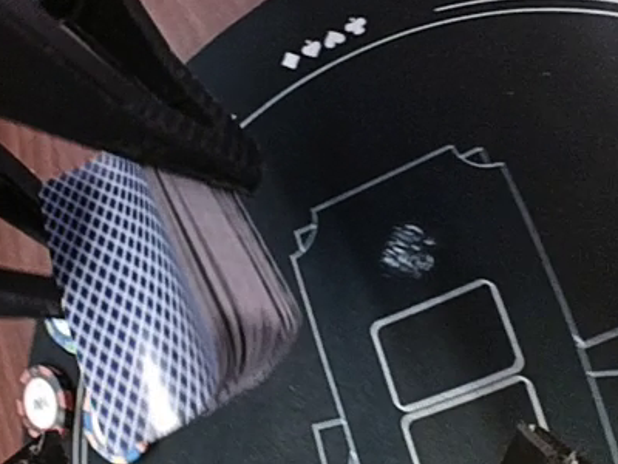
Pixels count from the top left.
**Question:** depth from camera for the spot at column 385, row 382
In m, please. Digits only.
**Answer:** 0.180

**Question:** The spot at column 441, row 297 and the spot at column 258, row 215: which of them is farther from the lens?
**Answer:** spot at column 258, row 215

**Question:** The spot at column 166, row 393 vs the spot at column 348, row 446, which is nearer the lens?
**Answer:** spot at column 166, row 393

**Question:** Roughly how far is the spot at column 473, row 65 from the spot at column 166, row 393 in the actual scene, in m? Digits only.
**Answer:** 0.160

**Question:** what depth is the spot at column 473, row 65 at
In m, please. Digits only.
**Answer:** 0.187

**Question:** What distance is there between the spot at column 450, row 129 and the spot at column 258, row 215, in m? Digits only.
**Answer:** 0.083

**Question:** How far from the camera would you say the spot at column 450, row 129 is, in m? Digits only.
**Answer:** 0.187

